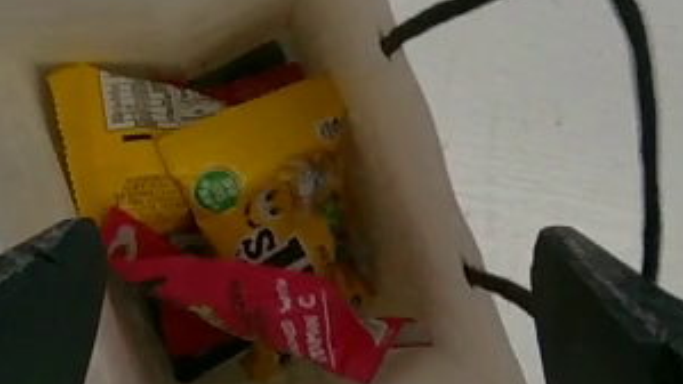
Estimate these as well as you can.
The overall length of the red packet at pixel x=295, y=312 works out to 75 millimetres.
The vector from the red packet at pixel x=295, y=312 to the yellow snack packet at pixel x=113, y=113 has a length of 90 millimetres.
The yellow snack packet at pixel x=113, y=113 sits 288 millimetres from the camera.
